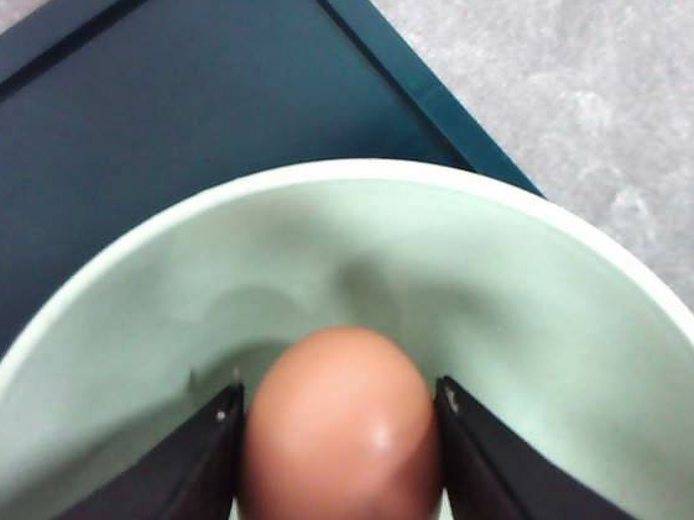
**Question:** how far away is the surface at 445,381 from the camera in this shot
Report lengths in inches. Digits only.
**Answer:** 4.9

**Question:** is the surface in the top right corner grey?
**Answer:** yes, it's grey

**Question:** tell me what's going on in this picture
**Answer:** a gripper with dark fingers is around a brownish egg in a pale green bowl, with a dark flat object and a grey surface behind it.

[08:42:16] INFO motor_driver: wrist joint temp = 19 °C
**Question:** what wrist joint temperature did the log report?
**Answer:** the log reported 19 °C.

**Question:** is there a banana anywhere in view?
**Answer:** no, there's no banana in view.

